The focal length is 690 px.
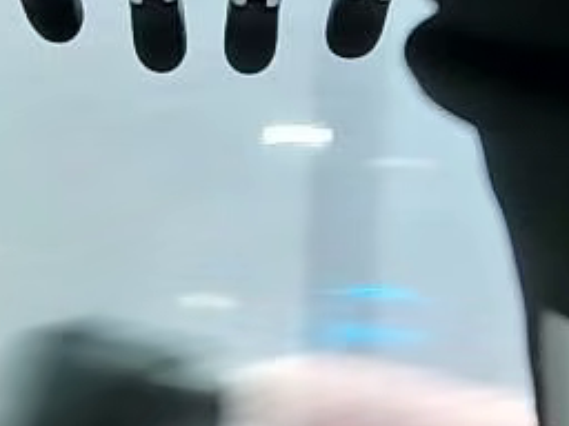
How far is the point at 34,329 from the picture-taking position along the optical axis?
209 millimetres

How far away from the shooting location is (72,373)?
206 millimetres

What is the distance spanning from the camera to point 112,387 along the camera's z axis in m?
0.207

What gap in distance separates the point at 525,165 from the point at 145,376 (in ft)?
0.554

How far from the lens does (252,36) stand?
0.537 ft

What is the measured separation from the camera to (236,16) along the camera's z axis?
160 millimetres

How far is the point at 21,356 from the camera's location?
0.204 metres

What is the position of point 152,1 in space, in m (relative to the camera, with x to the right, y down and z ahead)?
(-0.031, -0.050, 0.156)

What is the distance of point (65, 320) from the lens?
214mm

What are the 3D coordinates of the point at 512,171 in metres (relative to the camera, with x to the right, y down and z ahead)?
(0.022, -0.004, 0.068)

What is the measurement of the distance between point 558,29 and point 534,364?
0.044 meters

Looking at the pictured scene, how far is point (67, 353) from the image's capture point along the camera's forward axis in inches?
8.23

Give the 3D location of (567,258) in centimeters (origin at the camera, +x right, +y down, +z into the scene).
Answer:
(2.7, 0.4, 6.9)

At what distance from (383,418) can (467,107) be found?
0.175 m

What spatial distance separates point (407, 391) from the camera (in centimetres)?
23.3
